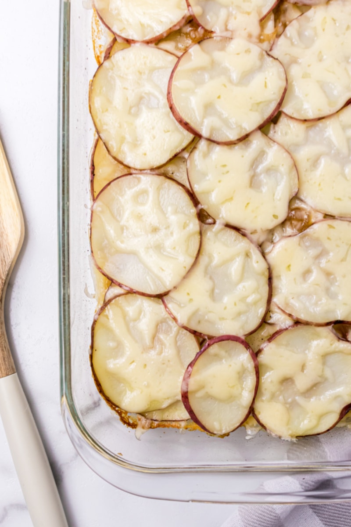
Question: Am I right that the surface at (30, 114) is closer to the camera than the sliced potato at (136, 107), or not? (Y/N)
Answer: N

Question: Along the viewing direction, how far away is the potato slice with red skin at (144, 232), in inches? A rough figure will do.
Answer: Maybe 14 in.

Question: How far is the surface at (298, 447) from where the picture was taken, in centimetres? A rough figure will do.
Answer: Its depth is about 39 cm.

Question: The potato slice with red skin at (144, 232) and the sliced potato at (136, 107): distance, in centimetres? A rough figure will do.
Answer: Estimated: 6 cm.

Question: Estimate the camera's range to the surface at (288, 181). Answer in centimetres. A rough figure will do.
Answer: It's about 36 cm away.

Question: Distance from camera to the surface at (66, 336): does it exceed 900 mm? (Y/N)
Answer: N

